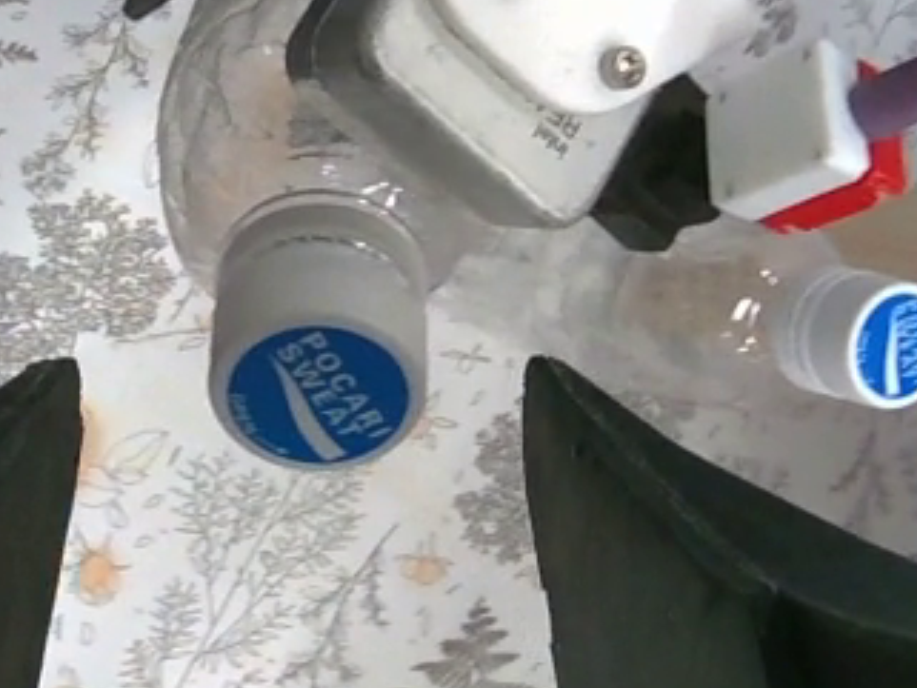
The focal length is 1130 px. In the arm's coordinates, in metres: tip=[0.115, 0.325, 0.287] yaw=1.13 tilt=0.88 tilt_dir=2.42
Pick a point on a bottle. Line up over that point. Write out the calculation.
Bottle: at (318, 249)
Spot straight below the gripper: (299, 385)
Error right in the picture ≈ 0.006 m
Error up in the picture ≈ 0.018 m
Picture right, in the arm's axes = (cos(yaw), sin(yaw)) = (cos(1.13), sin(1.13)) = (0.427, 0.904)
Picture up, in the arm's axes = (-sin(yaw), cos(yaw)) = (-0.904, 0.427)
Move = error right × picture right + error up × picture up = 0.006 × (0.427, 0.904) + 0.018 × (-0.904, 0.427) = (-0.014, 0.013) m
New position = tip + move = (0.115, 0.325) + (-0.014, 0.013) = (0.101, 0.338) m
Length of the move = √((-0.014)² + 0.013²) = 0.019 m
Lined up before the move (within 0.02 m)? 0.019 < 0.02, so yes
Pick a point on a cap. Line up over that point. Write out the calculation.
Cap: at (318, 369)
Spot straight below the gripper: (299, 385)
Error right in the picture ≈ 0.002 m
Error up in the picture ≈ 0.002 m
Picture right, in the arm's axes = (cos(yaw), sin(yaw)) = (cos(1.13), sin(1.13)) = (0.427, 0.904)
Picture up, in the arm's axes = (-sin(yaw), cos(yaw)) = (-0.904, 0.427)
Move = error right × picture right + error up × picture up = 0.002 × (0.427, 0.904) + 0.002 × (-0.904, 0.427) = (-0.001, 0.003) m
New position = tip + move = (0.115, 0.325) + (-0.001, 0.003) = (0.114, 0.328) m
Length of the move = √((-0.001)² + 0.003²) = 0.003 m
Lined up before the move (within 0.02 m)? 0.003 < 0.02, so yes
